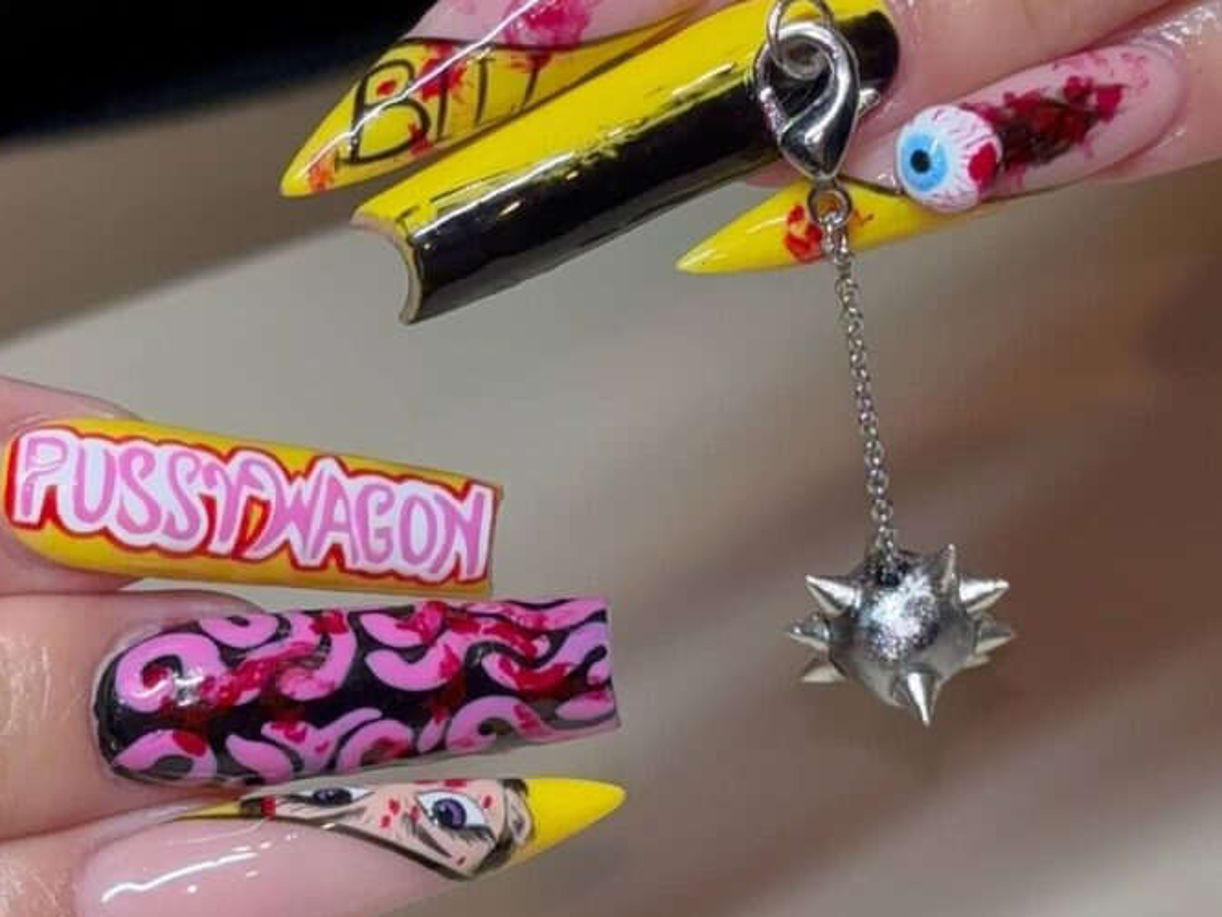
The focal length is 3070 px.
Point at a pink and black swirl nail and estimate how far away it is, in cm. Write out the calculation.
Position in the image: (353, 688)
Endpoints: (94, 717), (609, 660)
Size in the image = √((609 - 94)² + (717 - 660)²) = 518 px
Actual size ≈ 3.6 cm
Distance = focal length · actual size / size in the image = 3070 · 3.6 / 518 = 21.3 cm
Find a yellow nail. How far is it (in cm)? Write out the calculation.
Position in the image: (603, 155)
Endpoints: (405, 260), (886, 8)
Size in the image = √((886 - 405)² + (260 - 8)²) = 543 px
Actual size ≈ 3.7 cm
Distance = focal length · actual size / size in the image = 3070 · 3.7 / 543 = 20.9 cm
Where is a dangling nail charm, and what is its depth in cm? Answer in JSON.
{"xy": [888, 583], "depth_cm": 21.4}
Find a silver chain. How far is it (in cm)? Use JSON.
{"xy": [833, 221], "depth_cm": 21.3}
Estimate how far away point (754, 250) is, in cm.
21.4
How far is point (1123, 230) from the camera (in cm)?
27.8
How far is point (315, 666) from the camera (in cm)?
21.0
